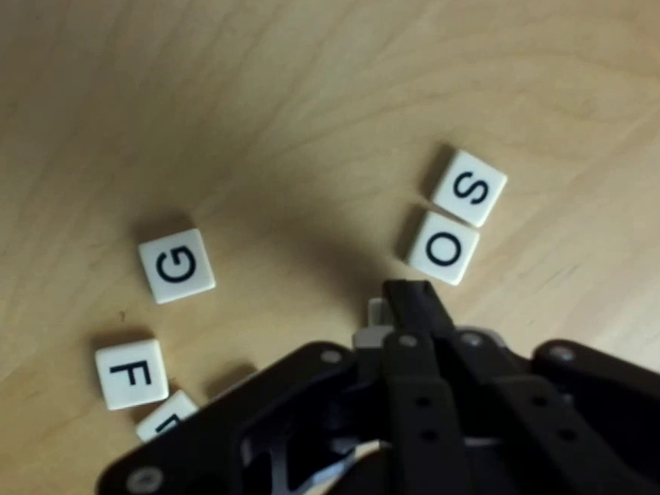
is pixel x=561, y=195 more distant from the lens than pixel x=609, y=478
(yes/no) Yes
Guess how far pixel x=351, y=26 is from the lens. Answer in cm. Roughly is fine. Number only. 17
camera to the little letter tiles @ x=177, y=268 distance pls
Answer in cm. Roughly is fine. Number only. 16
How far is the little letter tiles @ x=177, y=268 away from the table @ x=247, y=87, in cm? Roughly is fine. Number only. 6
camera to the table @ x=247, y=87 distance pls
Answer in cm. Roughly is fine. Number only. 16
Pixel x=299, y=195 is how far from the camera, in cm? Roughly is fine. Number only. 17
